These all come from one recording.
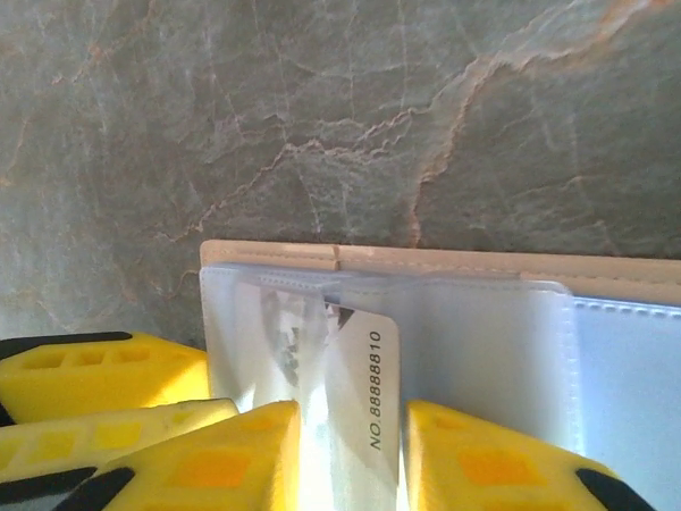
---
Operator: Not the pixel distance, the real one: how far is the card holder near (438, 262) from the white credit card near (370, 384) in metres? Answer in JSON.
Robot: {"estimate_m": 0.029}
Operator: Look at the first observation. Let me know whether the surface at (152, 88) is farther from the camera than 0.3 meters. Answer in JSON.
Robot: {"estimate": false}
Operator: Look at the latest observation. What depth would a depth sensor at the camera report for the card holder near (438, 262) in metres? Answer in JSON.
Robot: {"estimate_m": 0.092}
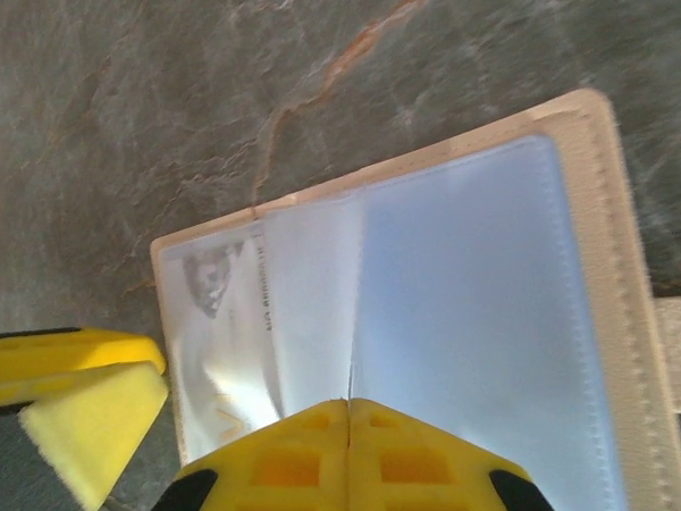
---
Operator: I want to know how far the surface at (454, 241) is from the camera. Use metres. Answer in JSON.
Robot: {"estimate_m": 0.104}
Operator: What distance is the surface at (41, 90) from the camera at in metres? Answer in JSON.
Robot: {"estimate_m": 0.246}
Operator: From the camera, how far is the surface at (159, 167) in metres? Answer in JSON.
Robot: {"estimate_m": 0.180}
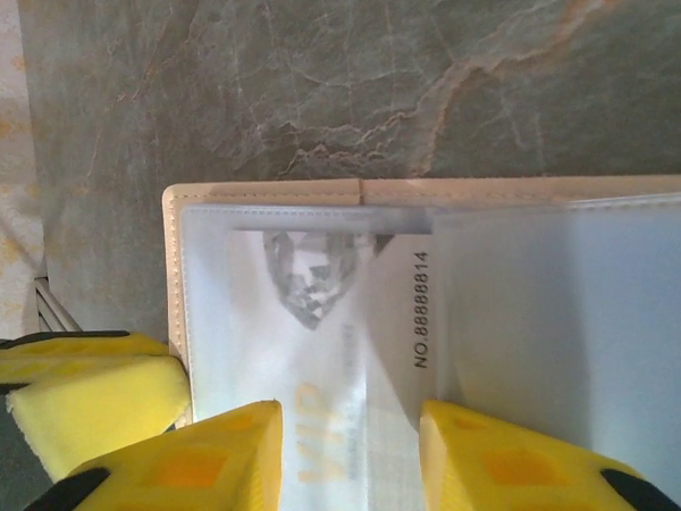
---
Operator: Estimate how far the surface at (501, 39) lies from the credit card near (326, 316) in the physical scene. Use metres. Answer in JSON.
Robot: {"estimate_m": 0.066}
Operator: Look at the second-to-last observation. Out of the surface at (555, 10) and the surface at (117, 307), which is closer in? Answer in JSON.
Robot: {"estimate": "surface at (555, 10)"}
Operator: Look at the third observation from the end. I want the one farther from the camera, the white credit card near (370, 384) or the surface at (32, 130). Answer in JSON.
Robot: {"estimate": "surface at (32, 130)"}
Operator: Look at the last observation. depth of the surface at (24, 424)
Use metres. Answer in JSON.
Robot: {"estimate_m": 0.106}
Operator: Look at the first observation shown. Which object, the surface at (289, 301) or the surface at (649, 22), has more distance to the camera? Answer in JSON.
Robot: {"estimate": "surface at (289, 301)"}
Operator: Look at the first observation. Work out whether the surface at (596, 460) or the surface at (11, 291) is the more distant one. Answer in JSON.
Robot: {"estimate": "surface at (11, 291)"}
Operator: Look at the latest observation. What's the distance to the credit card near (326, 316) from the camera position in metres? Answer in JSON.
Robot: {"estimate_m": 0.101}
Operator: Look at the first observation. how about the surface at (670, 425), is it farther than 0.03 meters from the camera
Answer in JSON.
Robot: {"estimate": true}
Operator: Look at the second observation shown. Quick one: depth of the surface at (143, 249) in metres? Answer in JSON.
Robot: {"estimate_m": 0.191}
